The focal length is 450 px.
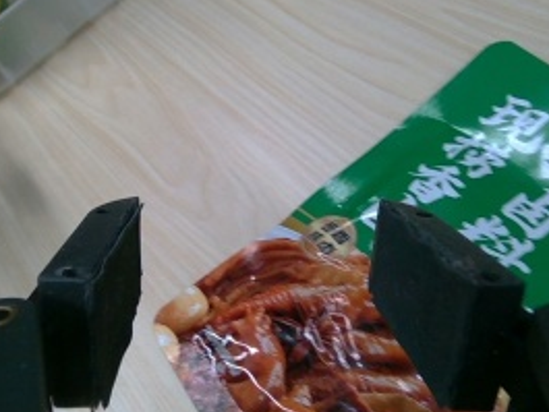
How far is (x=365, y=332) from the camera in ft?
0.638

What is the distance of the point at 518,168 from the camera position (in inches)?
8.72

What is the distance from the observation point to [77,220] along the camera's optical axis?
0.818 feet

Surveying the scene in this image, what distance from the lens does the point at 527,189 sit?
0.709 feet

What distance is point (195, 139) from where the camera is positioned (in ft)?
0.868

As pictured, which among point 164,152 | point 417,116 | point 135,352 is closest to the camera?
point 135,352

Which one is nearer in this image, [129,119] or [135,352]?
[135,352]

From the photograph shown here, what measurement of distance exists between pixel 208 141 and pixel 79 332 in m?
0.205

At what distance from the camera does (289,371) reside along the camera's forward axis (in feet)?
0.623

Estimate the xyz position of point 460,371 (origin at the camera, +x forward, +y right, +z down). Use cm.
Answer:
(7.7, 3.0, 2.7)

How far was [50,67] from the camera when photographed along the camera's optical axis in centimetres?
31.6

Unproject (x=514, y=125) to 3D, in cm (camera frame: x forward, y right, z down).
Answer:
(22.9, 11.3, -3.9)

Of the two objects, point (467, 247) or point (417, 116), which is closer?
point (467, 247)

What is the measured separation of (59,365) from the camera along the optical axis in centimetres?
6.7

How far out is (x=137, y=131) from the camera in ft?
0.900

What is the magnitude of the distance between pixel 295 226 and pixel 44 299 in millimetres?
169

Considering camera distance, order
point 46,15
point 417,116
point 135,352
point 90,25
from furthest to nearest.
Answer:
point 90,25 → point 46,15 → point 417,116 → point 135,352

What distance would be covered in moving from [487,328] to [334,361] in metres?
0.124

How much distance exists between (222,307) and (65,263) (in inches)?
5.77

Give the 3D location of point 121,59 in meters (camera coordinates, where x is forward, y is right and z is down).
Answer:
(0.308, -0.109, -0.105)

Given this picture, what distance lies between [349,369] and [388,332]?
2.3cm

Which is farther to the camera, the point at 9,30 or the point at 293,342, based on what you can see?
the point at 9,30

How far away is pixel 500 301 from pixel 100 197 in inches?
8.97
